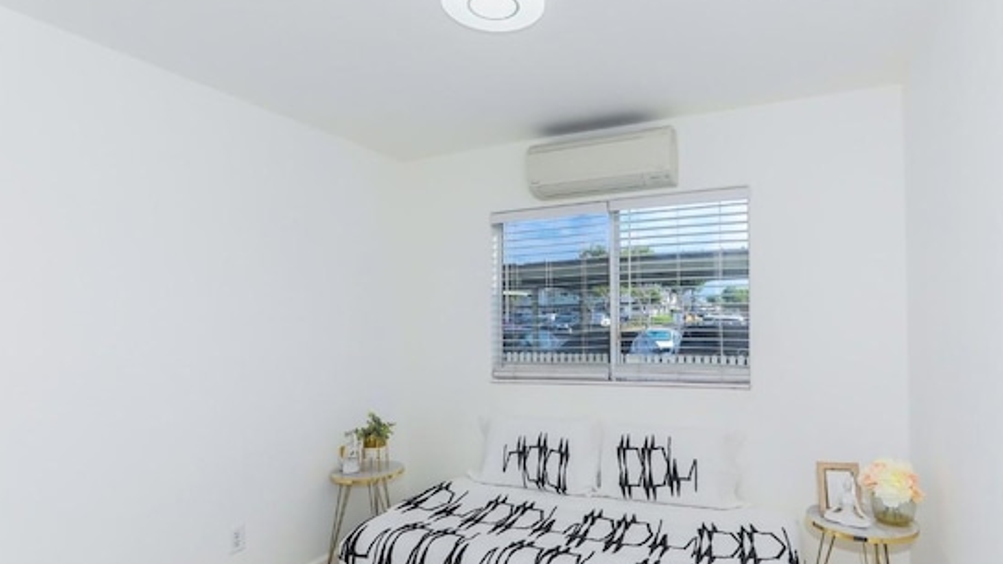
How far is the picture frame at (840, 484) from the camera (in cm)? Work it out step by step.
Opposite edges: (823, 460), (823, 513)
Physical span ≈ 24.0 cm
Span in the image = 513 − 460 = 53 px
Focal length ≈ 570 px
Distance from the camera = focal length × physical span / span in the image = 570 × 24.0 / 53 = 258.1 cm
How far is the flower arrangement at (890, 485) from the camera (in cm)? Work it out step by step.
Opposite edges: (859, 482), (919, 482)
Physical span ≈ 24.0 cm
Span in the image = 919 − 859 = 60 px
Distance from the camera = focal length × physical span / span in the image = 570 × 24.0 / 60 = 228.0 cm
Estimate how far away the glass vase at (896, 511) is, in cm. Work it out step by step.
Opposite edges: (869, 505), (916, 512)
Physical span ≈ 18.8 cm
Span in the image = √((916 − 869)² + (512 − 505)²) = 48 px
Distance from the camera = focal length × physical span / span in the image = 570 × 18.8 / 48 = 223.2 cm
